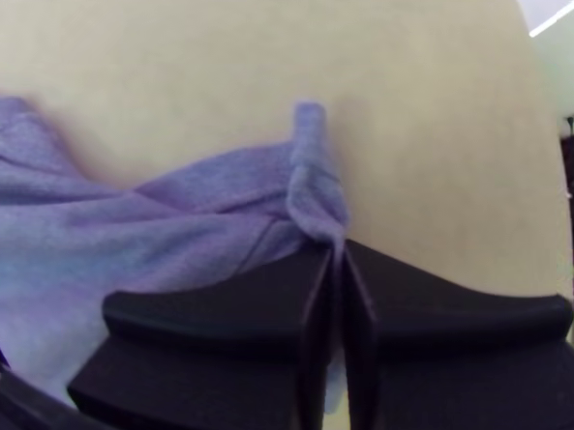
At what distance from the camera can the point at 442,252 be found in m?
0.135

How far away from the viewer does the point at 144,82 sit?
123 mm

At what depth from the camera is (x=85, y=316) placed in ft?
0.343

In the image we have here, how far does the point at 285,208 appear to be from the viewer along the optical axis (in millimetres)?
114

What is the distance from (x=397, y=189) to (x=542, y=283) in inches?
4.22

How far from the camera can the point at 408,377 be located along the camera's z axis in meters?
0.037

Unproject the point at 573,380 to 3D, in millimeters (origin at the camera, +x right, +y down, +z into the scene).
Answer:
(36, 25, 28)

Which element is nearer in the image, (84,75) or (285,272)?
(285,272)

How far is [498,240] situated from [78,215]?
0.592 ft

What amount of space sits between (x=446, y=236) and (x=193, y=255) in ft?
0.346

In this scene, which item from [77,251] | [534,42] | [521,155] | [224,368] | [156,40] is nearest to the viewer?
[224,368]

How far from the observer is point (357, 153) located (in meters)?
0.133

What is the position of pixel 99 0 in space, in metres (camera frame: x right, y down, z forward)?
(-0.100, -0.099, 0.121)

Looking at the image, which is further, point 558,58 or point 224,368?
point 558,58

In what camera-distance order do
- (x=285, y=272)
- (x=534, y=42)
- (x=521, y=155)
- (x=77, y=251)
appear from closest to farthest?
(x=285, y=272) < (x=77, y=251) < (x=521, y=155) < (x=534, y=42)

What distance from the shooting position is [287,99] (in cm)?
13.1

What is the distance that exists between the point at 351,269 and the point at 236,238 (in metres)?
0.045

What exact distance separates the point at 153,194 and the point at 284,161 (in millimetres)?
49

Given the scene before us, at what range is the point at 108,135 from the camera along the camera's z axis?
120mm

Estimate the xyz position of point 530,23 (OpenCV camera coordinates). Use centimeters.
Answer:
(40.2, -31.1, 37.4)

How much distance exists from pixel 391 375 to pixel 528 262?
154mm

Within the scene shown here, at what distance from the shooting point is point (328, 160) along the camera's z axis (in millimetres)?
120

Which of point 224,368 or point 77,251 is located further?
point 77,251
